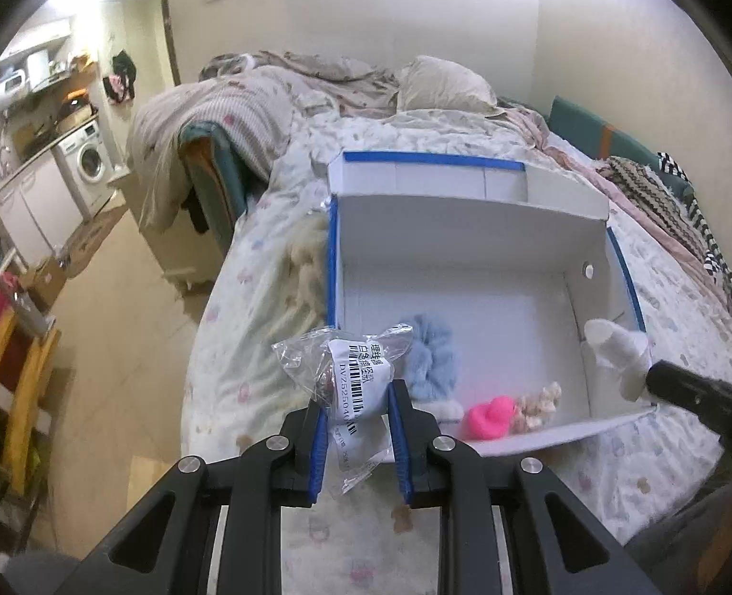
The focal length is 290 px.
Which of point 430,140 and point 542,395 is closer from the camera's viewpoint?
point 542,395

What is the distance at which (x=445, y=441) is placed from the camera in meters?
0.08

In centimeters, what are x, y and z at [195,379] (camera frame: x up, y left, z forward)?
(-10.2, 21.5, 31.7)

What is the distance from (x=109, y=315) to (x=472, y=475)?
154.6cm

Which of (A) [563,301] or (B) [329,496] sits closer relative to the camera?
(B) [329,496]

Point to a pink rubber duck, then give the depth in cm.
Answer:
[489, 417], 26.0 cm

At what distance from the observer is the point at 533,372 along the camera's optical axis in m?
0.31

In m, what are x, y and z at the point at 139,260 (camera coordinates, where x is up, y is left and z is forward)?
(0.214, 1.207, 1.219)

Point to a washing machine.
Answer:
[88, 164]

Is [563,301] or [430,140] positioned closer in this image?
[563,301]

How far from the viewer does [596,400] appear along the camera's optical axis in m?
0.28

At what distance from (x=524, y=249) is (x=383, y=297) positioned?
0.19 m

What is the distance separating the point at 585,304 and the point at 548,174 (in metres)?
0.23

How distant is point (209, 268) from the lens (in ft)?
3.03

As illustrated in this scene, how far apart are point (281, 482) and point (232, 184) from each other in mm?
562

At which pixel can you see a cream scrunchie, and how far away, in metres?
[539, 405], 0.269 metres

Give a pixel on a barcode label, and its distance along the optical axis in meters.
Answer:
(358, 374), 0.108 meters

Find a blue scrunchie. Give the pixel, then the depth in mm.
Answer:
[432, 355], 288 mm

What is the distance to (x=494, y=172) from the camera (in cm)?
46.9

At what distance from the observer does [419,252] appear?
0.35m

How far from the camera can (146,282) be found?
1.11 m

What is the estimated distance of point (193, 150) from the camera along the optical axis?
0.41 m
